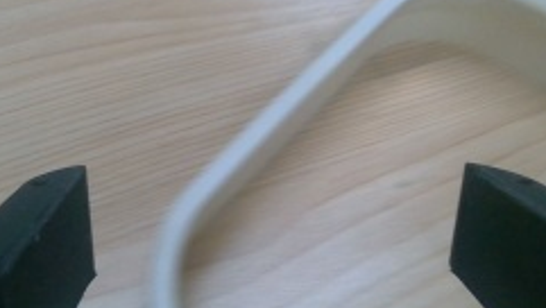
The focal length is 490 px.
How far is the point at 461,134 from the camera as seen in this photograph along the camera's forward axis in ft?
0.610

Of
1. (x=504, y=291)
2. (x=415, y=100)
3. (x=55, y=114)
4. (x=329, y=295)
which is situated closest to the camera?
(x=504, y=291)

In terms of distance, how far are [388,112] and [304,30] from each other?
0.050 metres

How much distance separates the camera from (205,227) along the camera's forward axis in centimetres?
15.5

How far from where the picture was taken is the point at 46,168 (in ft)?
0.521

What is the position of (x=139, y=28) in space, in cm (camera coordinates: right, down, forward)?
(-5.5, -5.1, 19.8)

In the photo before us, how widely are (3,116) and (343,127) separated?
0.402 ft

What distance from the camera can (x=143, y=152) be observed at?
0.548 ft

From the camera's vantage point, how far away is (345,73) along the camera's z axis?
0.191 m

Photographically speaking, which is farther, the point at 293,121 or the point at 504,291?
the point at 293,121

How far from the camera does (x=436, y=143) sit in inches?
7.19

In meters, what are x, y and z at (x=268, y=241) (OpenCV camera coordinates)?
(-0.002, 0.027, 0.155)

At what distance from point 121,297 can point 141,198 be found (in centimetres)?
3.3

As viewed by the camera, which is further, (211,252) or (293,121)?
(293,121)

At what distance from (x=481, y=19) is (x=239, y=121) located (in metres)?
0.115

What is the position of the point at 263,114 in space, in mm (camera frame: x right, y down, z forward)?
(-3, -13, 166)

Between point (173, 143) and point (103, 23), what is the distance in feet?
0.218

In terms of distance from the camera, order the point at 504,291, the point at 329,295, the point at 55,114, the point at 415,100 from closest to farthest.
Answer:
the point at 504,291, the point at 329,295, the point at 55,114, the point at 415,100

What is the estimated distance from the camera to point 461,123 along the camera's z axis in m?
0.189

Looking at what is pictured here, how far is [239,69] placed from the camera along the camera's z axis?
192 mm

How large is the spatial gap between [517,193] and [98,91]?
0.468 ft

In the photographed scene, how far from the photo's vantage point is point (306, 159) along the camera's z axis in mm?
173

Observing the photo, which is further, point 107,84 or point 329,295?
point 107,84
